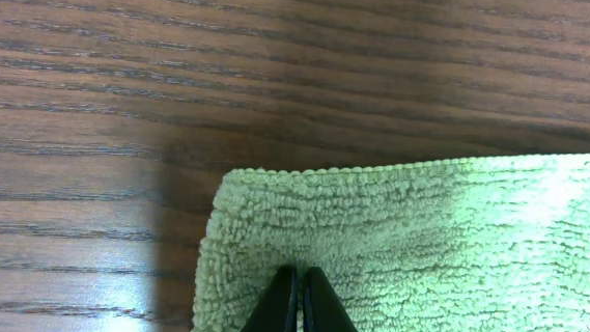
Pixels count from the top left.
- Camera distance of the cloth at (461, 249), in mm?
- 100 mm
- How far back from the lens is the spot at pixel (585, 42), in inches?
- 4.2 in
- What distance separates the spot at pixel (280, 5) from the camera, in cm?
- 9.3 cm
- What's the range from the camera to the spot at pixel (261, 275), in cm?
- 9.4 cm
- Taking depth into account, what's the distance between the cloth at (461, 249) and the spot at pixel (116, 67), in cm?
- 11.0 cm
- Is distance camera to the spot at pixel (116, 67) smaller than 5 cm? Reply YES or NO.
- NO
